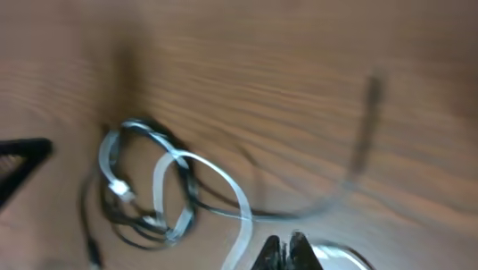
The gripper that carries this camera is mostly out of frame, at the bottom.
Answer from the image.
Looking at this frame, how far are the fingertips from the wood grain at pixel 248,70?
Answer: 23.5 centimeters.
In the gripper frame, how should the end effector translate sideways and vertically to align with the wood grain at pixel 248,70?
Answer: Left: 3.2 centimeters, up: 3.2 centimeters.
